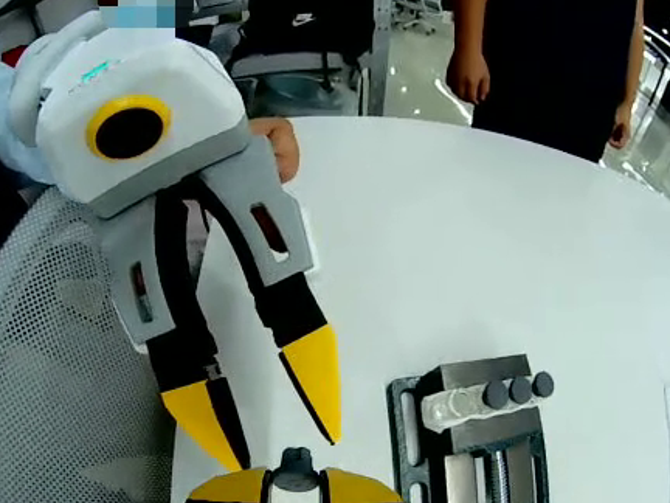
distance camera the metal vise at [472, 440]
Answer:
Looks like 6.9 in.
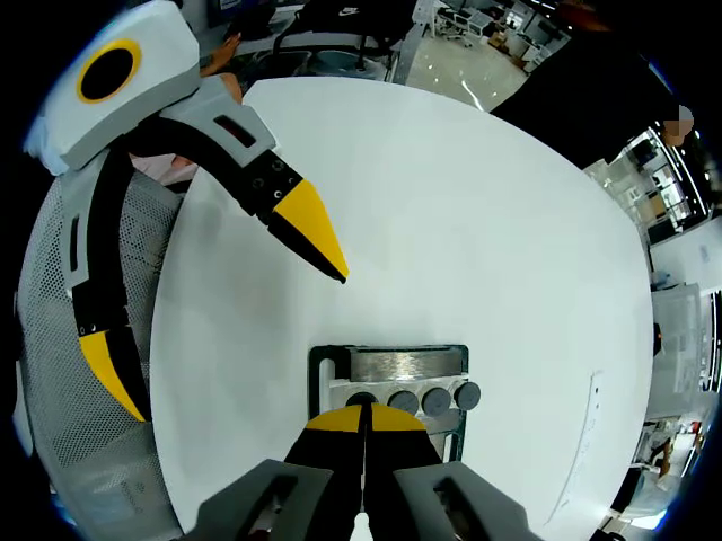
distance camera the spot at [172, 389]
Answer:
Looks like 6.1 in.
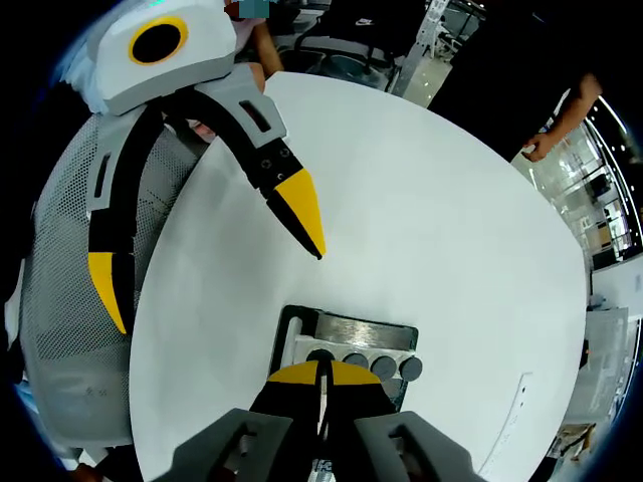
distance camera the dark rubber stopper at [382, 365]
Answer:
Looks like 5.0 in.
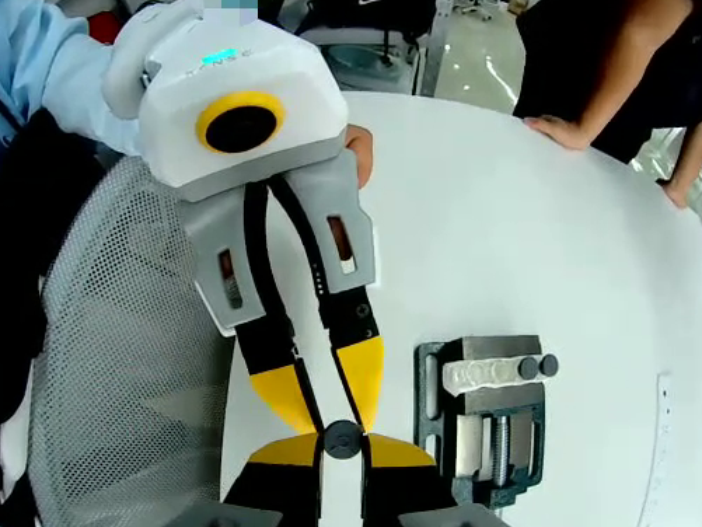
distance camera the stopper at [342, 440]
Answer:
Looks like 4.3 in.
